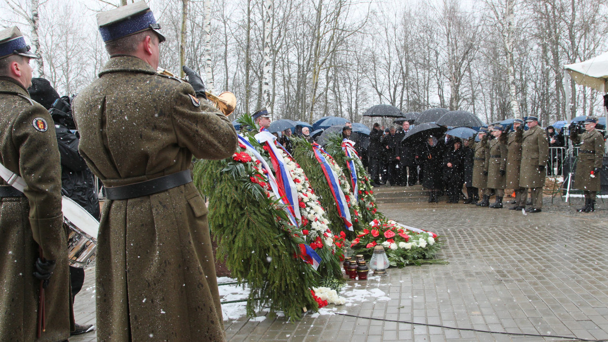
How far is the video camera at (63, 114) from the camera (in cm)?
403.5
